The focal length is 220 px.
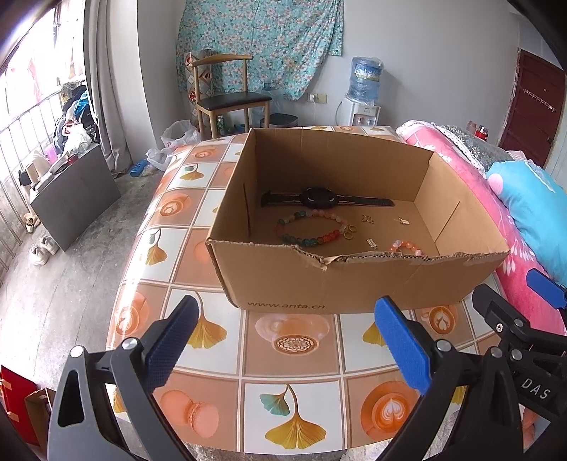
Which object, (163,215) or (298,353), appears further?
(163,215)

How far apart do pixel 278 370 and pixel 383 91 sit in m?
2.129

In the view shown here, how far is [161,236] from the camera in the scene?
292 millimetres

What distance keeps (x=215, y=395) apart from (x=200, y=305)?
0.332ft

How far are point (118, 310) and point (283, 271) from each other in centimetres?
22.5

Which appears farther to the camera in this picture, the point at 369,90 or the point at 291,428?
the point at 369,90

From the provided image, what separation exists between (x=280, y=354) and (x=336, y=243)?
161 millimetres

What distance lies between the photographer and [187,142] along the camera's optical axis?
4.273 ft

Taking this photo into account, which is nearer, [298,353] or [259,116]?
[298,353]

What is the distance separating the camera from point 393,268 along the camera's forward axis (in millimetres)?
152

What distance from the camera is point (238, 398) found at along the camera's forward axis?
156mm

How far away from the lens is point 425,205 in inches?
12.78

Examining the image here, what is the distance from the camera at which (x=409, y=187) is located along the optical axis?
0.343m

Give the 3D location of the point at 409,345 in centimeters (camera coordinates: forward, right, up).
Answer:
(6.8, 5.0, -4.5)

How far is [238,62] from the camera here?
136.5cm

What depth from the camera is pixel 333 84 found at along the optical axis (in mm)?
1533

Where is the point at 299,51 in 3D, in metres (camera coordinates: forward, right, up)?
(1.326, 0.122, 1.430)

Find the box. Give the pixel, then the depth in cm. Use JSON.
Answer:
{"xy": [319, 284], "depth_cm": 17.2}
